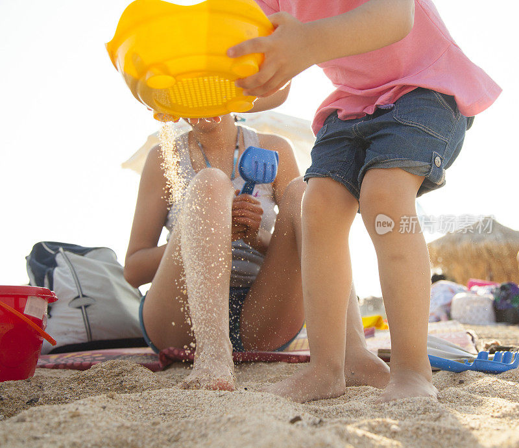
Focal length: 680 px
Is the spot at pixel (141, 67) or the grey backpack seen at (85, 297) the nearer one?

the spot at pixel (141, 67)

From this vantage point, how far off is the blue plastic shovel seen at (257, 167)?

187 cm

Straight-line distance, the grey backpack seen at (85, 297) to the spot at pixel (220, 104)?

120 cm

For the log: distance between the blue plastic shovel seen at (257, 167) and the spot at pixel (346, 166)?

33 cm

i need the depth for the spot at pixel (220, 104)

144 cm

